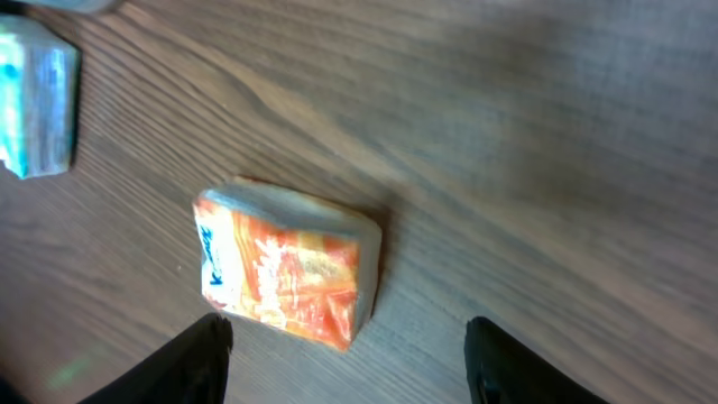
fingertips to the orange tissue pack under 30 millimetres? True or false?
Answer: False
left/right distance from the fingertips to the green packet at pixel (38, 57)
Answer: 153 millimetres to the left
Vertically, in the gripper's view, how far is the green packet from the jaws' center line?
Answer: 61 millimetres up
